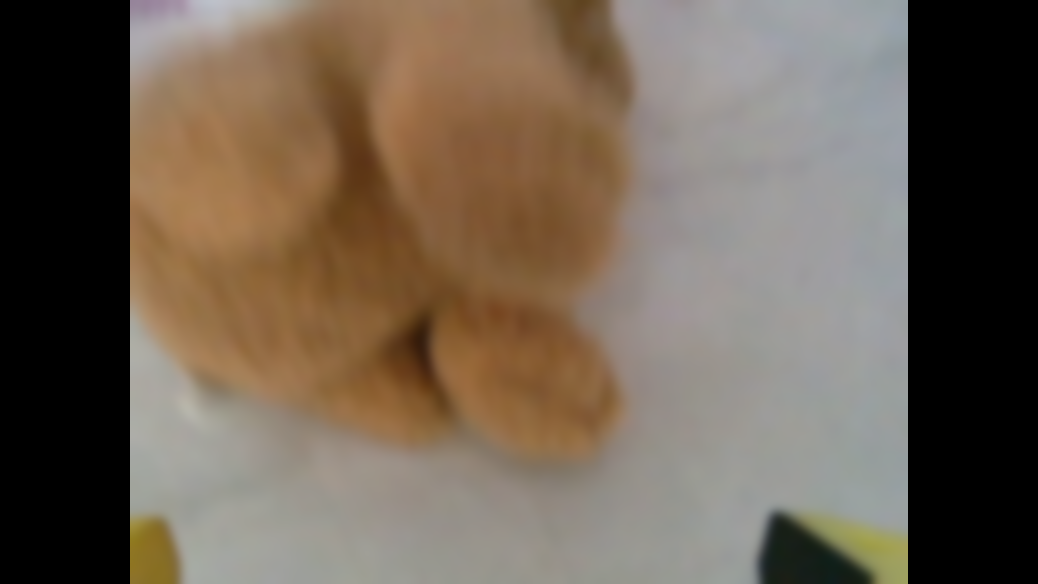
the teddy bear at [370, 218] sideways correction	Left: 23 mm
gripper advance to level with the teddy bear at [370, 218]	73 mm
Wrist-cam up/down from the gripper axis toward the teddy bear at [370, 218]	Up
